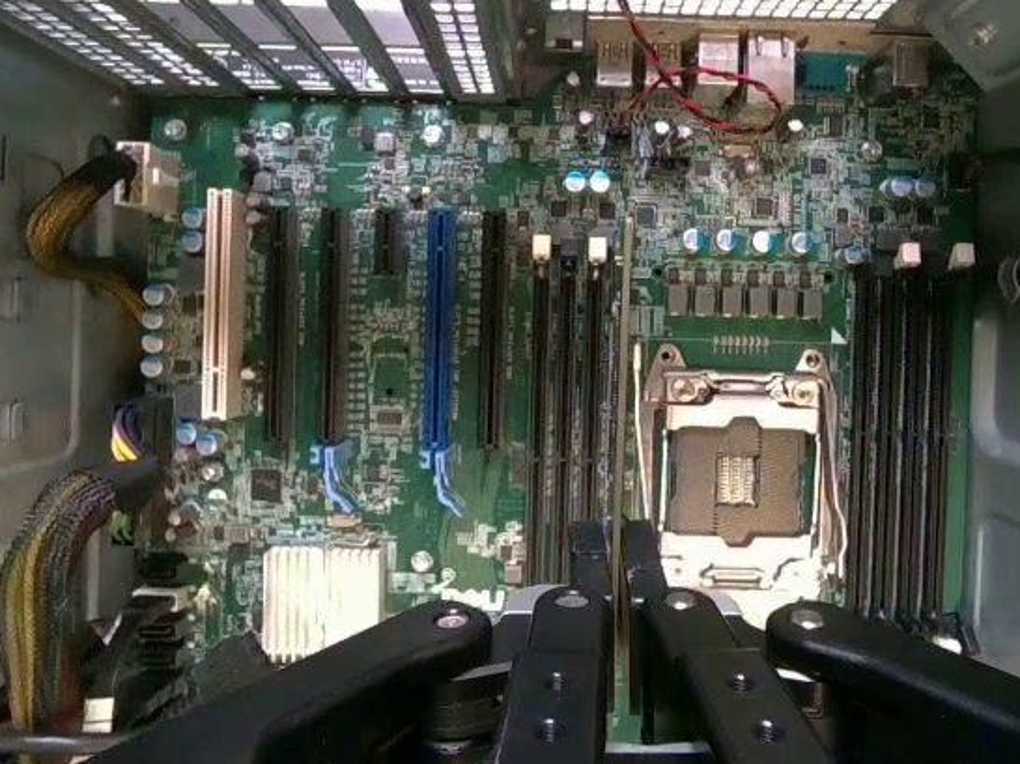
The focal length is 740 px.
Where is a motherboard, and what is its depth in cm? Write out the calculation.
Location: (451, 335)
Endpoints: (147, 382), (966, 331)
Apparent size = √((966 − 147)² + (382 − 331)²) = 821 px
Actual size ≈ 31.7 cm
Depth = focal length × actual size / apparent size = 740 × 31.7 / 821 = 28.6 cm
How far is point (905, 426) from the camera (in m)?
0.28
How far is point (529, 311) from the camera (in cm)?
28.4
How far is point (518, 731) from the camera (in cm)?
7.6
